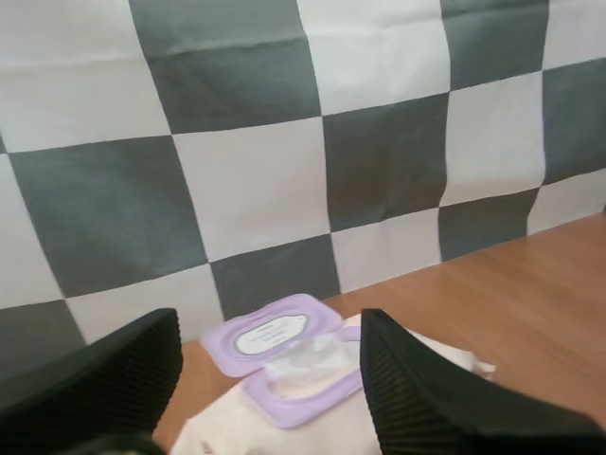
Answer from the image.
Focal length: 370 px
<question>20cm: is point (229, 373) farther than that from the camera?</question>
<answer>Yep</answer>
<question>From this vantage point, how far off is point (79, 241)?</question>
<answer>Approx. 38.2cm</answer>
<question>Please tell me whether point (78, 316) or point (160, 382) is farther from the camera.</question>
<answer>Point (78, 316)</answer>
<question>What distance is point (249, 347) from the camera at?</question>
<answer>Approx. 28.9cm</answer>
